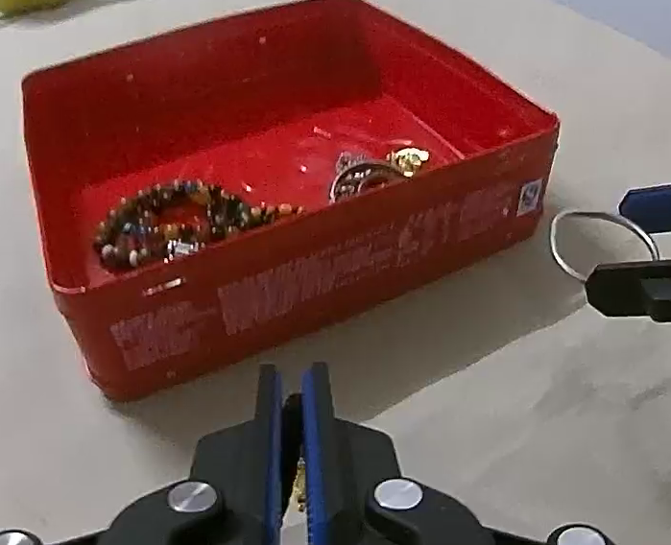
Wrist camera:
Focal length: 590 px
Which one's nearer, the spot at pixel (27, 34) or the red tin at (318, 286)?
A. the spot at pixel (27, 34)
B. the red tin at (318, 286)
Answer: B
In this picture, how far from the camera is the spot at pixel (621, 166)?
A. 0.60m
B. 0.21m
C. 0.36m
Answer: C
The spot at pixel (172, 366): more than 0.1m from the lens or not?
A. No
B. Yes
Answer: B
How far is the spot at pixel (371, 408) from me, looking through this camera?
A. 0.24m
B. 0.12m
Answer: A
For the log: distance between the spot at pixel (350, 71) and the red tin at (318, 286)?
A. 0.79m
B. 0.44m
C. 1.42m
D. 0.24m
Answer: D
